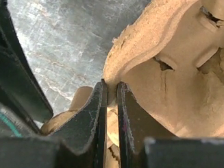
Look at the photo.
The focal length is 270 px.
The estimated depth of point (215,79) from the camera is 17.8 cm.
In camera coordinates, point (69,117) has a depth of 16.3 cm.
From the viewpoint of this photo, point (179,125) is 17.9 cm away.
